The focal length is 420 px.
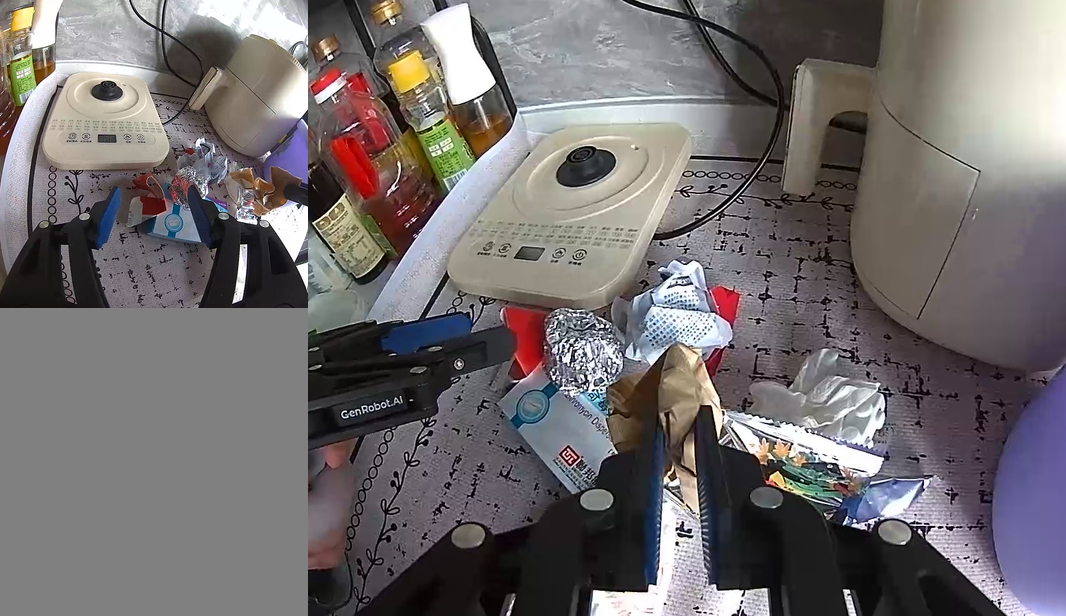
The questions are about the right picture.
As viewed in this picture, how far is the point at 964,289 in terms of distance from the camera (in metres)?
0.193

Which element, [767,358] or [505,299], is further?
[505,299]

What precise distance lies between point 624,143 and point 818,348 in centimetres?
27.1

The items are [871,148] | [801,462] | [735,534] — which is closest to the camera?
[735,534]

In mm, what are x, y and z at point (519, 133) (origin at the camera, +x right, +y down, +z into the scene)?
(-188, -198, 418)

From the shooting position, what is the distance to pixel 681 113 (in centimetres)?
38.8

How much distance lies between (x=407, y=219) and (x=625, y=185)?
8.59 inches

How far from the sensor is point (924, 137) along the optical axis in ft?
0.527

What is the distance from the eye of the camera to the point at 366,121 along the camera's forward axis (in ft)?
0.860

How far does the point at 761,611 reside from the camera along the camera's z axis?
0.169 m

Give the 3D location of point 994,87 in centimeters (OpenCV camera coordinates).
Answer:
(12.3, -8.7, 11.6)

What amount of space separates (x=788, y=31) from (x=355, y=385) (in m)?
0.393

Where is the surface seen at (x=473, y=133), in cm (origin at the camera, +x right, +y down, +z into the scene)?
(-22.3, -18.5, 37.3)

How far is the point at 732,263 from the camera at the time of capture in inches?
12.24

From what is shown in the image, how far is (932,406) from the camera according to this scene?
22.3 centimetres

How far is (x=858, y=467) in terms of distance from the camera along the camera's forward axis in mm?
167

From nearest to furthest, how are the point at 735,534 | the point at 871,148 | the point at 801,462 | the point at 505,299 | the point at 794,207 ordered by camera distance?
the point at 735,534 < the point at 801,462 < the point at 871,148 < the point at 505,299 < the point at 794,207

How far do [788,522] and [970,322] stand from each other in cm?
20.4

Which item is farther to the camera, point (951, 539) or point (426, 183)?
point (426, 183)

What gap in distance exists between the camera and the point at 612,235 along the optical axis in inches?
11.94

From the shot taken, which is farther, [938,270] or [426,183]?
[426,183]

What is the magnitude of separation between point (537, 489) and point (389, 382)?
13.0 cm

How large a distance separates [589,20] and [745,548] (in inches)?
16.89
